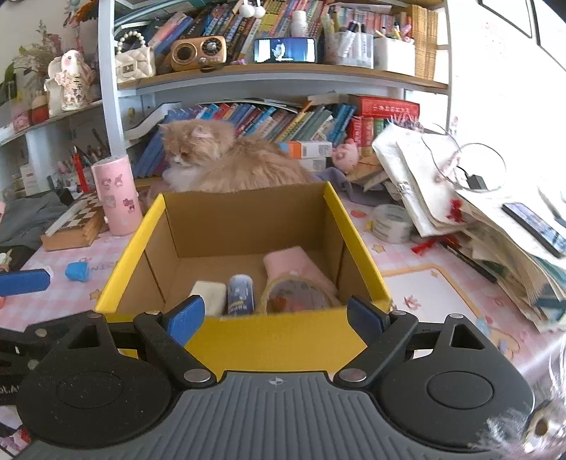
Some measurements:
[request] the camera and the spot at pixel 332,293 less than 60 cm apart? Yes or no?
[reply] yes
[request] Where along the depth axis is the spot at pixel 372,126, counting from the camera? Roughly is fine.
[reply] about 72 cm
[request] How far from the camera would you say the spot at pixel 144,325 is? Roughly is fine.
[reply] about 8 cm
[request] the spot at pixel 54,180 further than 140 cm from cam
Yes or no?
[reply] no
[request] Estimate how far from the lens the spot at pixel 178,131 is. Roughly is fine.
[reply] about 52 cm
